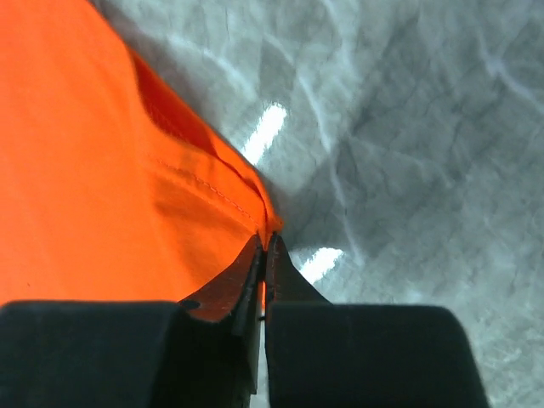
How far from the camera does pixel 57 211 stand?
18.0 centimetres

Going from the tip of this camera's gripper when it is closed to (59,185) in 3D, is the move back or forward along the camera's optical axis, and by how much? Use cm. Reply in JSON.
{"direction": "forward", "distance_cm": 2.2}

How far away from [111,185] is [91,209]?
0.023 meters

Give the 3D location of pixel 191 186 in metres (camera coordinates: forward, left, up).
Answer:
(0.145, 0.038, 0.007)

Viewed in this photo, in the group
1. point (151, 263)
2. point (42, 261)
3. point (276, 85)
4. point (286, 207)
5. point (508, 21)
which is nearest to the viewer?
point (508, 21)

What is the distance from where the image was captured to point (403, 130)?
115mm

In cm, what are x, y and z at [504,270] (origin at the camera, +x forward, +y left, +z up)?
(12.6, -8.6, -2.6)

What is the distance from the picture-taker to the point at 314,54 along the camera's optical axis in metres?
0.112

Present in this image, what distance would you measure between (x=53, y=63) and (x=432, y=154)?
0.157m

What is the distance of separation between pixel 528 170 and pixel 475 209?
2.0cm

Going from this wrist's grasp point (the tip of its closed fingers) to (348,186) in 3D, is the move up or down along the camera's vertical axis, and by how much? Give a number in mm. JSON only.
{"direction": "up", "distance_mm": 25}

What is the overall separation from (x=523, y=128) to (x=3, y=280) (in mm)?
303

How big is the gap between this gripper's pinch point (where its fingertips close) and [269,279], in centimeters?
5.5

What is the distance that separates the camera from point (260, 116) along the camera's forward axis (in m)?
0.127

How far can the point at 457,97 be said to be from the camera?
10.6 cm

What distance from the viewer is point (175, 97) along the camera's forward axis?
131mm

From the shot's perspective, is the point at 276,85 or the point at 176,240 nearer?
the point at 276,85

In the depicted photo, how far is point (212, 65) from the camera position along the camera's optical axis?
12.4 cm

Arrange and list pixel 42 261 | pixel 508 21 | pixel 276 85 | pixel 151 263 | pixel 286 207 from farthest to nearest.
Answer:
pixel 42 261 → pixel 151 263 → pixel 286 207 → pixel 276 85 → pixel 508 21

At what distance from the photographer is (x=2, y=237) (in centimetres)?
20.6

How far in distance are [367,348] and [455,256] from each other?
11.6 cm

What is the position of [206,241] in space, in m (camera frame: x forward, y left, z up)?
(0.157, 0.034, -0.019)

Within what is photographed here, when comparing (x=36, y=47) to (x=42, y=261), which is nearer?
(x=36, y=47)

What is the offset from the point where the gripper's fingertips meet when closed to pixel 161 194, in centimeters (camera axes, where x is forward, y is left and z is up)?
(0.1, 4.8, 2.2)

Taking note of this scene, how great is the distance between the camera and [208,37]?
0.120 m

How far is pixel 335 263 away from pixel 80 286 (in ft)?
0.528

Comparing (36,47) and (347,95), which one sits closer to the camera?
(347,95)
